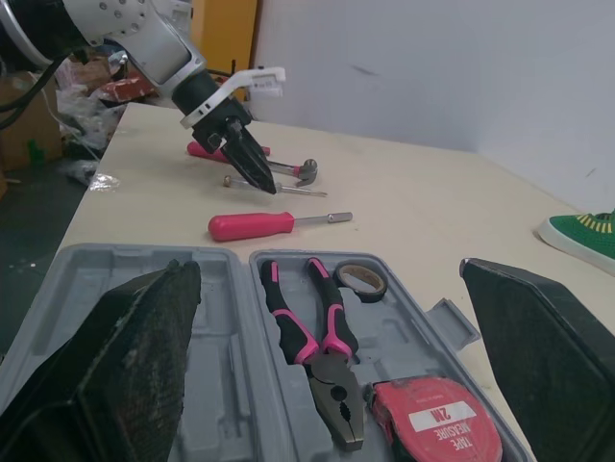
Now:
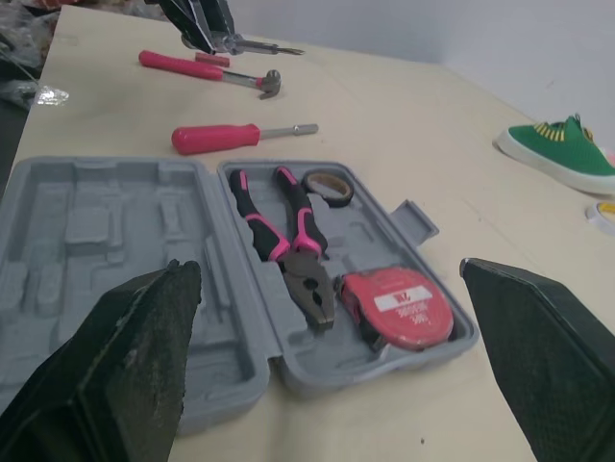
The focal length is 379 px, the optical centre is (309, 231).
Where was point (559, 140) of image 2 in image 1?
[606, 231]
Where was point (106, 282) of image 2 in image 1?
hidden
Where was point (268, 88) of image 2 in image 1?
[305, 176]
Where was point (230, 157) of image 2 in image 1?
[263, 246]
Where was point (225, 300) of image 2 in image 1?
[245, 410]
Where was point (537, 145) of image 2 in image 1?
[583, 237]
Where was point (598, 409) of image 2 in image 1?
on the gripper
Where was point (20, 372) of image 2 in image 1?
out of view
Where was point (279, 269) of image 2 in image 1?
[305, 374]
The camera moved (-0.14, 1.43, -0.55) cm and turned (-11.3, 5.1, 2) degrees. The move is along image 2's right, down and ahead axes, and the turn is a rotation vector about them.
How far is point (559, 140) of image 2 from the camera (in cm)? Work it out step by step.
In image 1: (606, 231)
Lens distortion: small
Corrected for the turn = (606, 231) rotated by (11.3, -5.1, -2) degrees = (559, 148)
Shift in y = 148 − 140 = 8 px, too small to triangulate
Depth by eye ≈ 49.4 cm
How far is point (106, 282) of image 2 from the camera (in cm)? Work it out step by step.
In image 1: hidden, so can't triangulate
Depth by eye ≈ 19.6 cm
